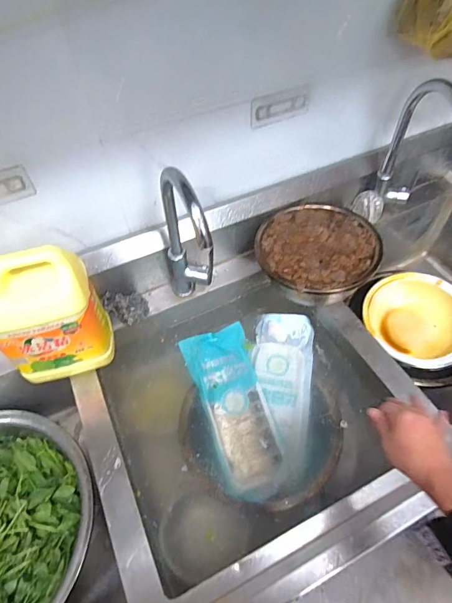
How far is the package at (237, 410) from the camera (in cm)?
87.0
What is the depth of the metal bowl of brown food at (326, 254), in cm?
89.3
